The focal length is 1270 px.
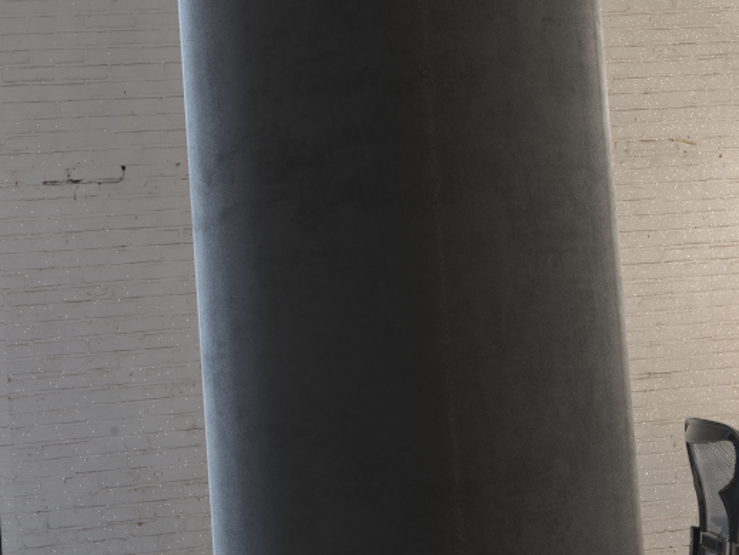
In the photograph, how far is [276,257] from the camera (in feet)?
4.53

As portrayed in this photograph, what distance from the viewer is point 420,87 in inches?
52.9

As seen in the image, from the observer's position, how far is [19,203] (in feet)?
18.9

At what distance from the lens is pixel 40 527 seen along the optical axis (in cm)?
568

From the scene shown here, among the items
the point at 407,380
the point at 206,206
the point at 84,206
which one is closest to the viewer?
the point at 407,380

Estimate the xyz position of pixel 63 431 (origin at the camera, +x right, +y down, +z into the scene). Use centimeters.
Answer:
(-134, 68, 571)

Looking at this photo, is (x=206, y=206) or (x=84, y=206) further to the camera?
(x=84, y=206)

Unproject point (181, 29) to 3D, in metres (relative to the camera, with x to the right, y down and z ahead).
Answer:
(-0.22, -0.30, 1.55)

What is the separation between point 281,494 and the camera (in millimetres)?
1376

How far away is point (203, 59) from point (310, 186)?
9.0 inches

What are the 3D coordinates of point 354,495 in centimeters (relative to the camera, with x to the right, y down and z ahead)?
(-2, 23, 133)

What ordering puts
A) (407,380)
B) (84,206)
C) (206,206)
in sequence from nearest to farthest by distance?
(407,380)
(206,206)
(84,206)

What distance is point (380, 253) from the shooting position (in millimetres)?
1337

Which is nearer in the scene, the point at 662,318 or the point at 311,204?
the point at 311,204

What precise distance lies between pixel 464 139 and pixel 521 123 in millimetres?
72

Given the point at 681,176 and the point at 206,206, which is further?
the point at 681,176

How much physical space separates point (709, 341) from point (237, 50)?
495 cm

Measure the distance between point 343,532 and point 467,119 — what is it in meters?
0.46

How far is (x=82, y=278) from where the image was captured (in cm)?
576

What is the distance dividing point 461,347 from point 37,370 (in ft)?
15.3

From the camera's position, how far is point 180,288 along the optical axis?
19.0 ft

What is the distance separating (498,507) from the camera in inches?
52.3

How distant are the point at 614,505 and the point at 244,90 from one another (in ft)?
2.04
